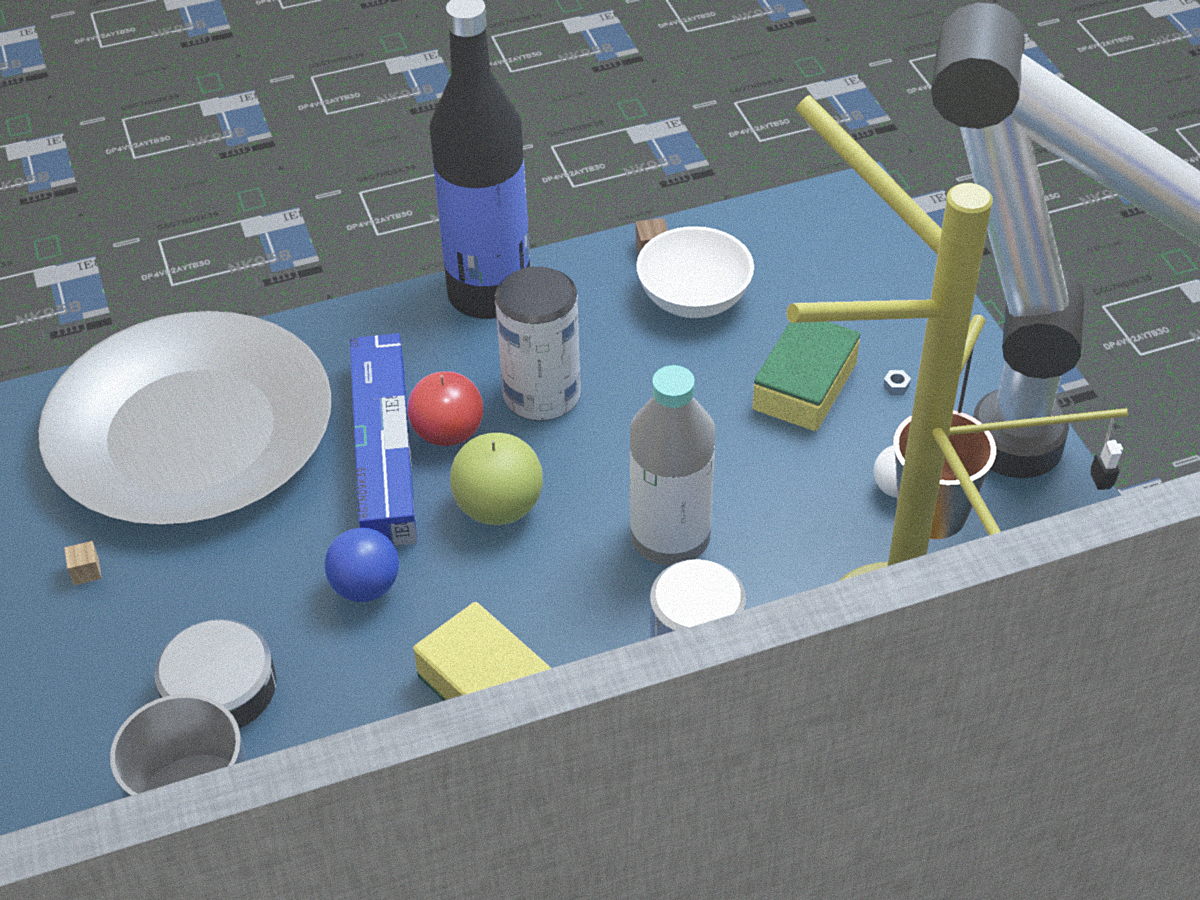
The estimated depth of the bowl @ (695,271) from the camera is 1.7 meters.
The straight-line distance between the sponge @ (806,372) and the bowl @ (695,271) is 0.2 meters.
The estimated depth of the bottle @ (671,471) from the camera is 1.4 meters.
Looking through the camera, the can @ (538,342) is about 1.5 meters away.
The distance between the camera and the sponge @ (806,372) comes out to 1.5 meters.
